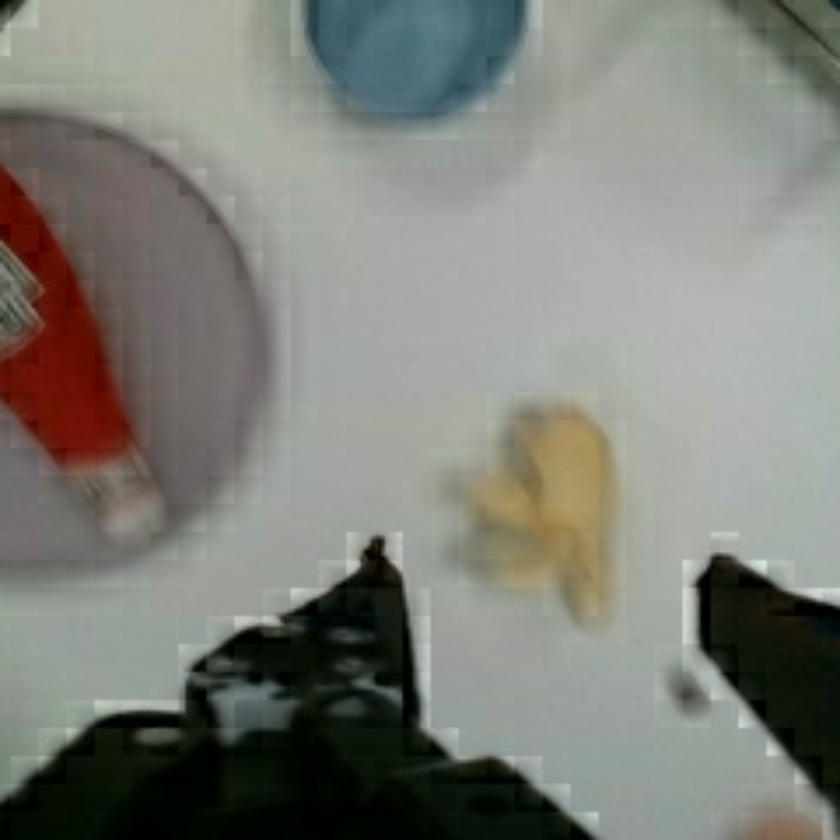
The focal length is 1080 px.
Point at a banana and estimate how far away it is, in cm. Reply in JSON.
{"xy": [551, 502], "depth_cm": 56.5}
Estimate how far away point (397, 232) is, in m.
0.570
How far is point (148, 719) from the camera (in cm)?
10.4
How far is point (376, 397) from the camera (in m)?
0.570
